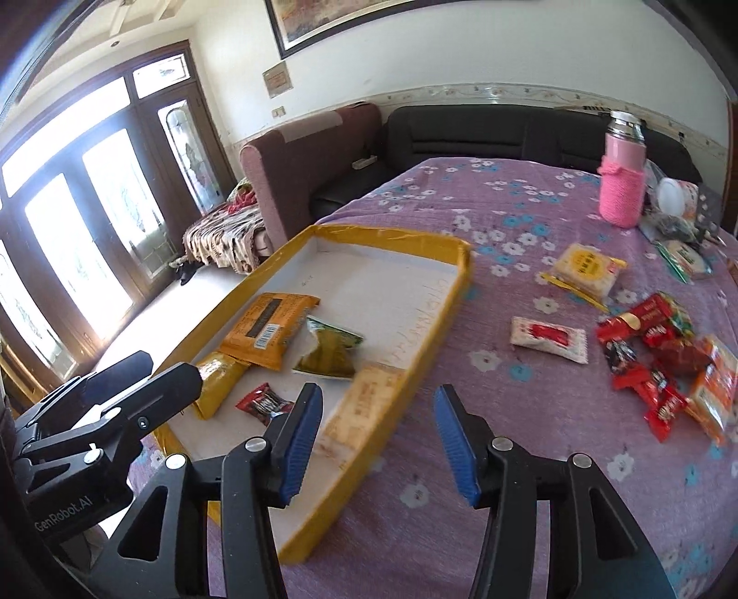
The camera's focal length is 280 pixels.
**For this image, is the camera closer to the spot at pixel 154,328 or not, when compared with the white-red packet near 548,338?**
no

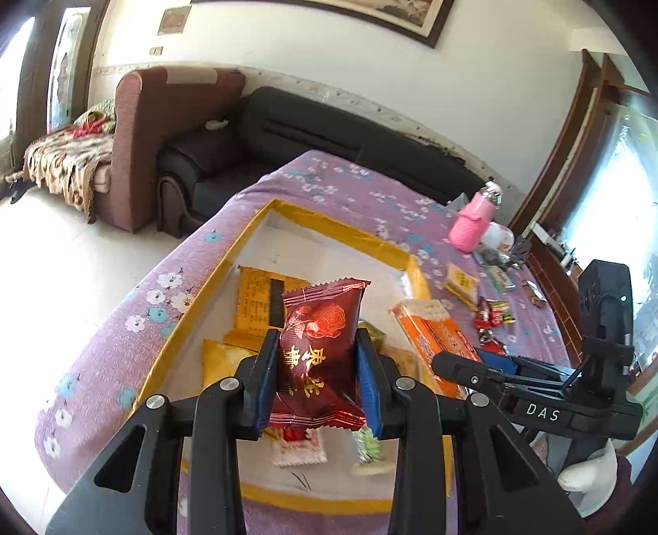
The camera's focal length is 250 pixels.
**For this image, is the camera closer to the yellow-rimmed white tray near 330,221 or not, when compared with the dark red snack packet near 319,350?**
no

